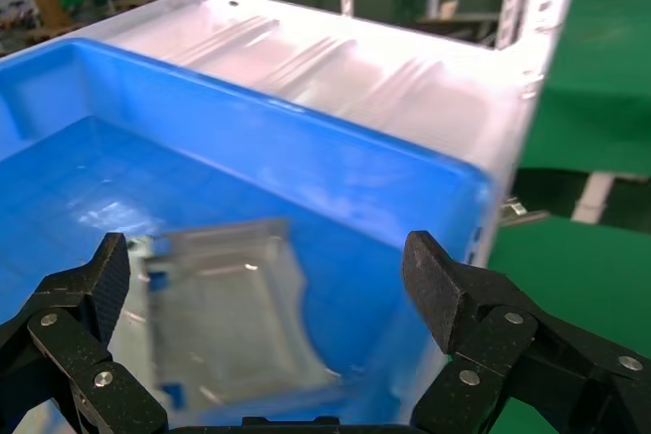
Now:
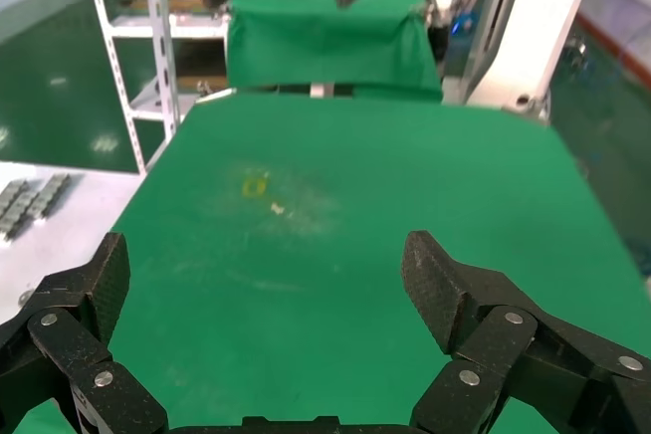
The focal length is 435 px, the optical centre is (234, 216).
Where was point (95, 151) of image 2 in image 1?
hidden
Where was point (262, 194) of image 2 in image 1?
hidden
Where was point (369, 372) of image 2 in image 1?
out of view
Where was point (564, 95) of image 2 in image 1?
out of view
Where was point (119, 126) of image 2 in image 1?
hidden
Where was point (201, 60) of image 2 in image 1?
hidden
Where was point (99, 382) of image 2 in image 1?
on the gripper
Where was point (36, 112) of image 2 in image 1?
hidden
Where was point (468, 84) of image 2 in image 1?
out of view
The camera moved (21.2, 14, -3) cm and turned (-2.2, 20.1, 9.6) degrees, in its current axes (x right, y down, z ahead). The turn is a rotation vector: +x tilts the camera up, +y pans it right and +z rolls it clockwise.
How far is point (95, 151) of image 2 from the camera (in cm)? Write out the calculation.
Match in image 1: hidden, so can't triangulate
Depth by eye ≈ 229.5 cm
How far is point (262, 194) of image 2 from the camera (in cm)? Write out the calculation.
Match in image 1: hidden, so can't triangulate
Depth by eye ≈ 57.6 cm
